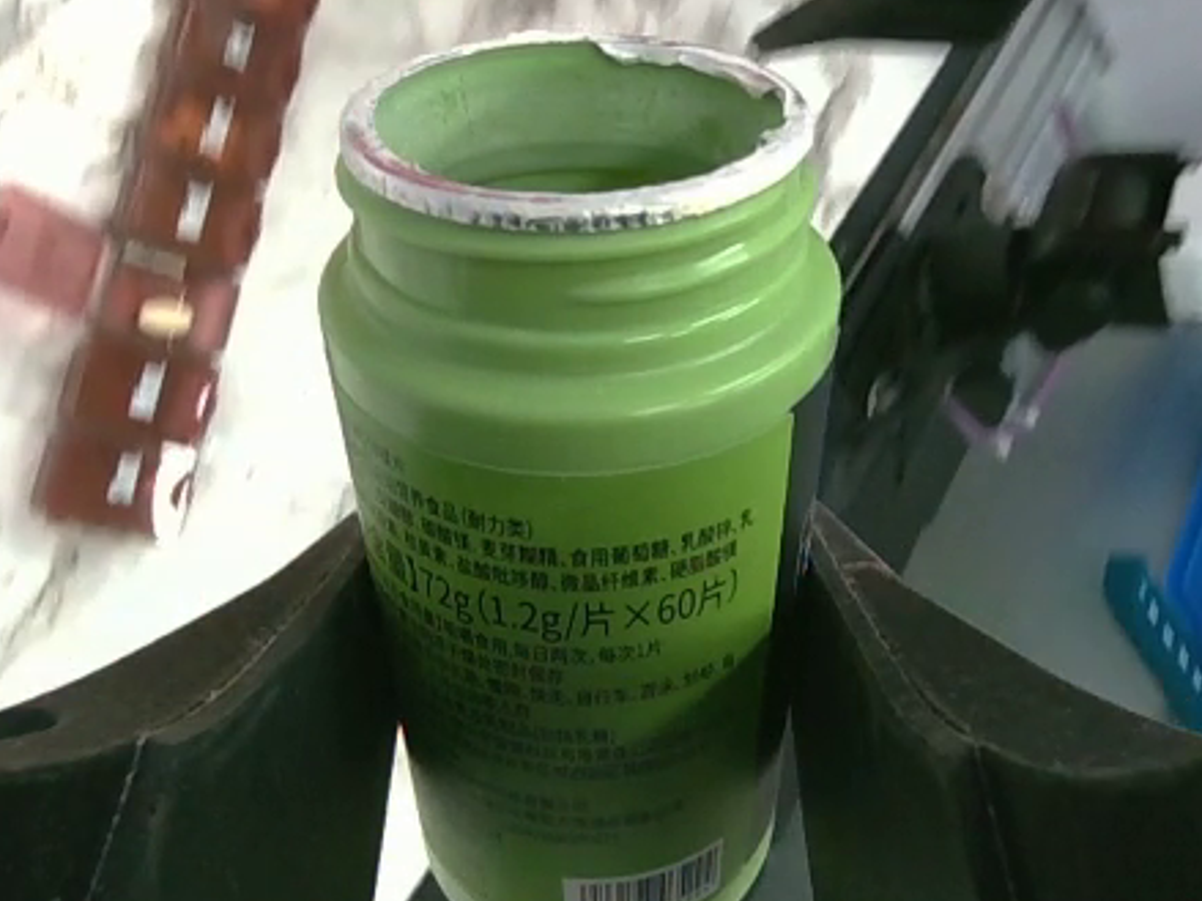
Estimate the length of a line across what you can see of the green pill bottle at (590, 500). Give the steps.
True size ≈ 4.5 cm
Opposite edges: (353, 471), (807, 528)
Size in pixels = √((807 - 353)² + (528 - 471)²) = 458 px
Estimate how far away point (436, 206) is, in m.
0.081
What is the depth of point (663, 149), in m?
0.110
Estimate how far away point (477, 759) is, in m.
0.113
